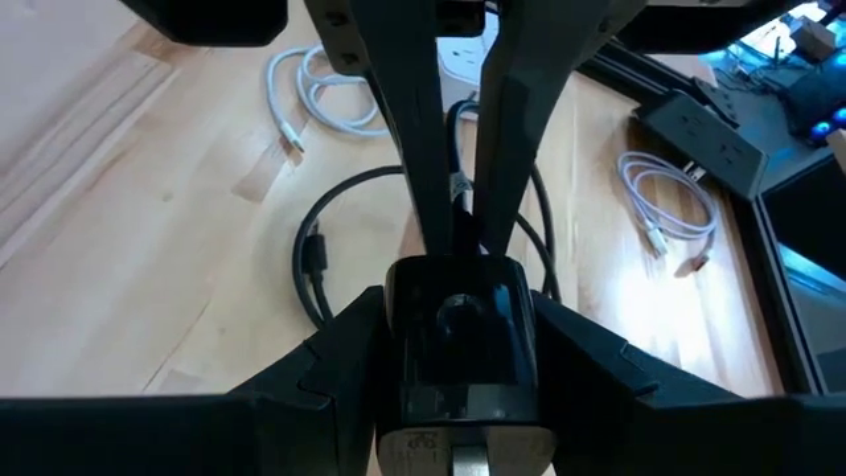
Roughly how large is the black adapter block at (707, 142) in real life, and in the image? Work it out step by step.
Actual span: about 12.4 cm
Endpoints: (653, 101), (759, 182)
Span in pixels = sqrt((759 - 653)^2 + (182 - 101)^2) = 133 px
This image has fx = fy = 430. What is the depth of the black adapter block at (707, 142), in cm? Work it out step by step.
Depth = focal length * actual span / span in pixels = 430 * 12.4 / 133 = 40.1 cm
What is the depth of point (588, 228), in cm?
36.4
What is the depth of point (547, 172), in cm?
38.1
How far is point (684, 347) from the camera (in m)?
0.333
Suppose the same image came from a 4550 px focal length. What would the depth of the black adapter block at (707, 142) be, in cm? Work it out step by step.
Depth = focal length * actual span / span in pixels = 4550 * 12.4 / 133 = 424.2 cm
